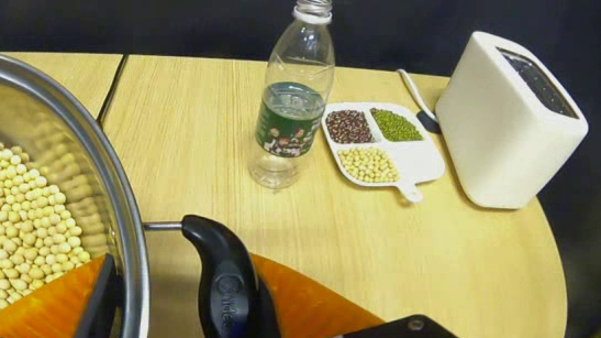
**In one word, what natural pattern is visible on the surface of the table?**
Woodgrain

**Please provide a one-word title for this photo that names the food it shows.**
Beans

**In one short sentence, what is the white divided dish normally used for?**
It is normally used for holding different foods separately.

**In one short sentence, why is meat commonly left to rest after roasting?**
Resting helps the meat retain its juices when it is carved.

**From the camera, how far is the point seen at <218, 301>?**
11.4cm

